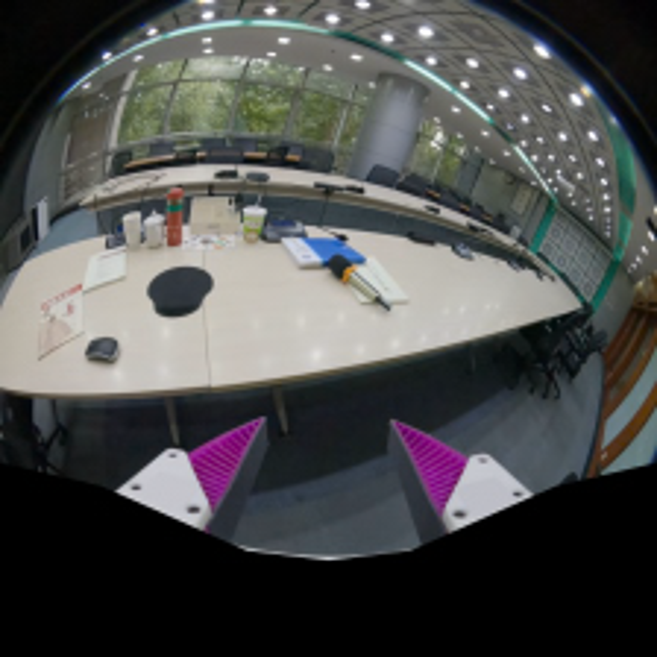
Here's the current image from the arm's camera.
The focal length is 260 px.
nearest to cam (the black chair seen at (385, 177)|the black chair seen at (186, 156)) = black chair seen at (186, 156)
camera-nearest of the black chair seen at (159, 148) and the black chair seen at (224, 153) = black chair seen at (224, 153)
